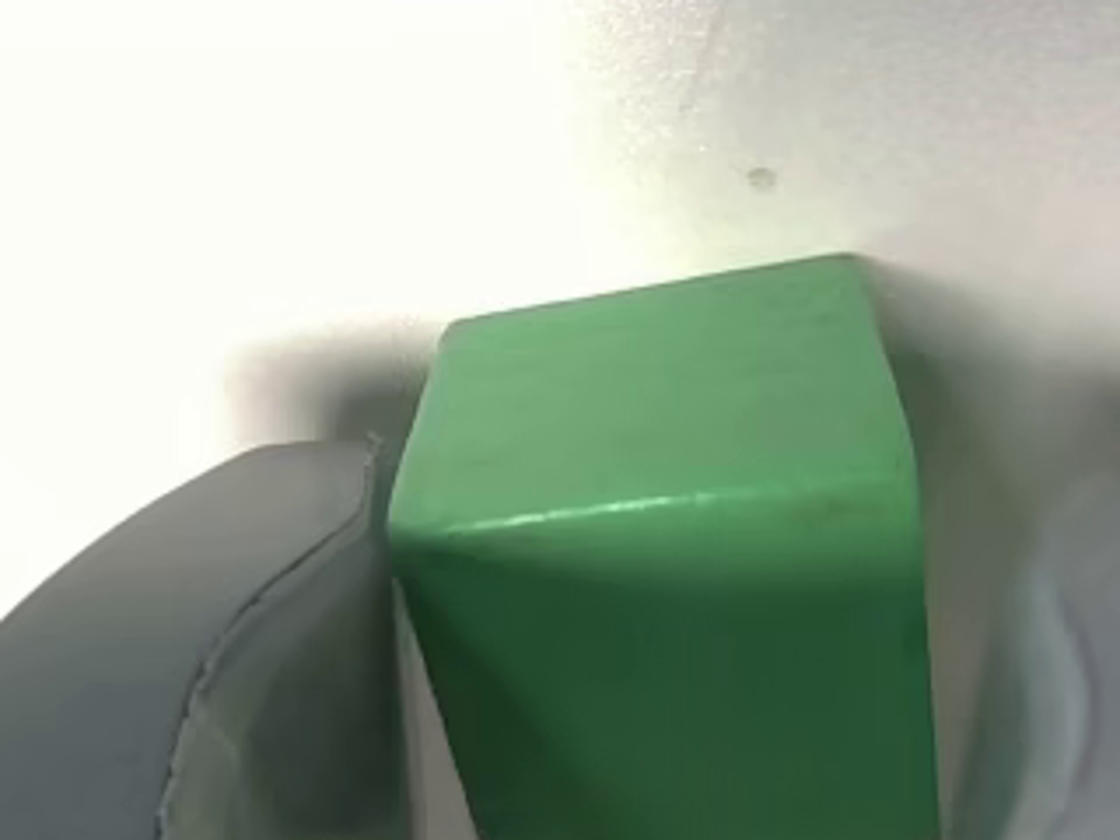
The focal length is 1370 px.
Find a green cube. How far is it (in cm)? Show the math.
Location: (652, 498)
Opposite edges: (407, 600), (922, 547)
Size in the image = sqrt((922 - 407)^2 + (600 - 547)^2) = 518 px
Physical size: about 3.8 cm
Depth = focal length * physical size / size in the image = 1370 * 3.8 / 518 = 10.1 cm
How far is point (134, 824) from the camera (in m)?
0.078
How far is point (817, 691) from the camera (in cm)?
10.5
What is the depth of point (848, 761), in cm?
10.8
